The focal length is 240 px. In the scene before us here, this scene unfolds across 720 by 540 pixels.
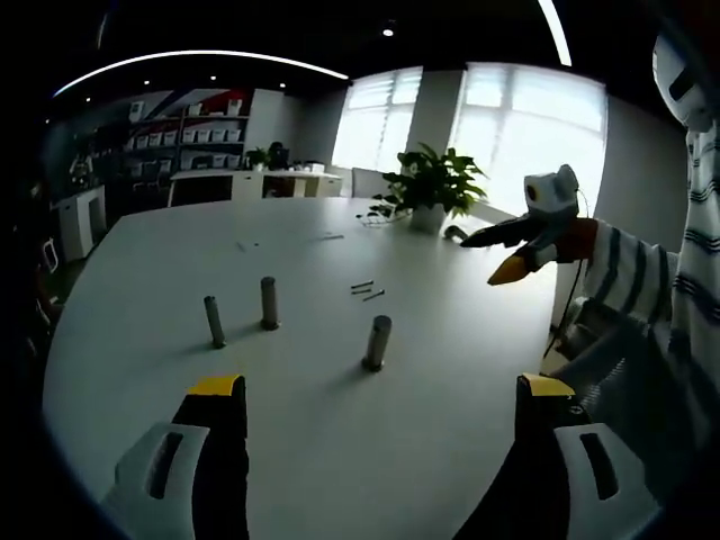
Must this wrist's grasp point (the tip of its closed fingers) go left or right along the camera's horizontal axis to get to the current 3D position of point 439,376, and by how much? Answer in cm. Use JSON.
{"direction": "right", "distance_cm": 7.2}

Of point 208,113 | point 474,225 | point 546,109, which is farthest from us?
point 208,113

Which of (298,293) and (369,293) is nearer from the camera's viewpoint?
(298,293)

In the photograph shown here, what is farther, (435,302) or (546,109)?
(546,109)

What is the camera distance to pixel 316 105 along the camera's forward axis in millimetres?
4202

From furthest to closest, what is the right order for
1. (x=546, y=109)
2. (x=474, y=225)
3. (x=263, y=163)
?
(x=263, y=163) > (x=546, y=109) > (x=474, y=225)

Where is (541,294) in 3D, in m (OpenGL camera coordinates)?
(0.496, -0.057, -0.591)

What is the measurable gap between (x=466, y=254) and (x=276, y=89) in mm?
5725

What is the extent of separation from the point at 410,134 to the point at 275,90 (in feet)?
12.250

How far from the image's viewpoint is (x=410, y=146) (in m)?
2.782

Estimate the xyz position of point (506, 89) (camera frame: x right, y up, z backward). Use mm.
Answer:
(1460, 2084, -1752)

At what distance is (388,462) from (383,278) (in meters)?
0.352

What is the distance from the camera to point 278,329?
0.919ft

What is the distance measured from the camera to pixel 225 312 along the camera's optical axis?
27.9 centimetres

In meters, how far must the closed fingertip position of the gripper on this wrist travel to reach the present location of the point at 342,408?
0.114

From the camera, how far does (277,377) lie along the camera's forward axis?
214mm

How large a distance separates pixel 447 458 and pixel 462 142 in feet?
9.572

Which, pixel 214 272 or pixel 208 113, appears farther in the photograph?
pixel 208 113

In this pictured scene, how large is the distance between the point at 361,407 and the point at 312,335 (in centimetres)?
11.6

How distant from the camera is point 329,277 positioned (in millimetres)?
435

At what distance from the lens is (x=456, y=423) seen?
20.1 centimetres

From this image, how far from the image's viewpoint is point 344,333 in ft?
0.997

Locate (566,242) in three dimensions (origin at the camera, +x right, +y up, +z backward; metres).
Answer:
(0.261, 0.045, -0.249)

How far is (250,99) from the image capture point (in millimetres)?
3650

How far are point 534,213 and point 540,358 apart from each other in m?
0.237

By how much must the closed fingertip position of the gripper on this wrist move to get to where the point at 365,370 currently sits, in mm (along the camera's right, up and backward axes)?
(-16, -48, -136)

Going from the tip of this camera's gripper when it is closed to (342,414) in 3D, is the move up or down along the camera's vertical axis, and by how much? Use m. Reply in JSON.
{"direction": "down", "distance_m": 0.071}
